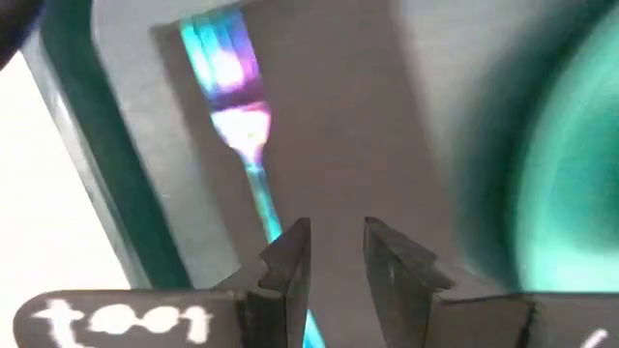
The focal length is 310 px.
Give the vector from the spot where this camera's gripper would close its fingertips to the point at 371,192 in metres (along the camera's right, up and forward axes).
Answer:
(0.023, 0.010, 0.065)

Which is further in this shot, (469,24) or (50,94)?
(469,24)

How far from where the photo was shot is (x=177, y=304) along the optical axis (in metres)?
0.04

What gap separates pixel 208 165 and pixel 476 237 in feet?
0.53

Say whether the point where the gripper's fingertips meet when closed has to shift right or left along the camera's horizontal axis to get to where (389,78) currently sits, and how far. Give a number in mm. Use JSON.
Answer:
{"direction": "right", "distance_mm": 30}

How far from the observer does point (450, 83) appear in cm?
16.8

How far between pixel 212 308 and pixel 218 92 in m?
0.14

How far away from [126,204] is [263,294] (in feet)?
0.41

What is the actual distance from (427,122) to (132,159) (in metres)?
0.15

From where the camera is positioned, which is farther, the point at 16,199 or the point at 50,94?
the point at 16,199

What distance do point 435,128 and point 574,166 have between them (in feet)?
0.30

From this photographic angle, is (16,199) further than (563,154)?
No

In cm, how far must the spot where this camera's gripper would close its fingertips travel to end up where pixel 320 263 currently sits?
7.7

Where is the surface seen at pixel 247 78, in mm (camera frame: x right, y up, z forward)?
(-32, 49, 155)

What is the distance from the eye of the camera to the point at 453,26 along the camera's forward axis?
16.3 centimetres

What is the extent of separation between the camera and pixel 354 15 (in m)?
0.15

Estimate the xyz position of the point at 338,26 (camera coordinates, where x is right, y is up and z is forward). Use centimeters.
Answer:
(1.3, 7.5, 15.5)

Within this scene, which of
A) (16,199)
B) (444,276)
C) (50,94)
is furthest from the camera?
(16,199)

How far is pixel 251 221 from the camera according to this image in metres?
0.17

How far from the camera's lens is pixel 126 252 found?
0.489 ft

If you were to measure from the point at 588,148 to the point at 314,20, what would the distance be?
0.573ft

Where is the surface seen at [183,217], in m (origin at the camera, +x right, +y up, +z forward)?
(-0.068, -0.022, 0.166)

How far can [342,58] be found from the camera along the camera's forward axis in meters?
0.16

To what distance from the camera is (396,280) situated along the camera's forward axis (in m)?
0.08

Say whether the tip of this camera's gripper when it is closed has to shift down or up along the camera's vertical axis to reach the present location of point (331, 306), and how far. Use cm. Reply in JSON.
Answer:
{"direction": "down", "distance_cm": 5.9}

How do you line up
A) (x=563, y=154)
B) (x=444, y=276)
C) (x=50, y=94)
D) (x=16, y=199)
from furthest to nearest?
(x=563, y=154), (x=16, y=199), (x=50, y=94), (x=444, y=276)

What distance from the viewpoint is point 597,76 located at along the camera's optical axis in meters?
0.17
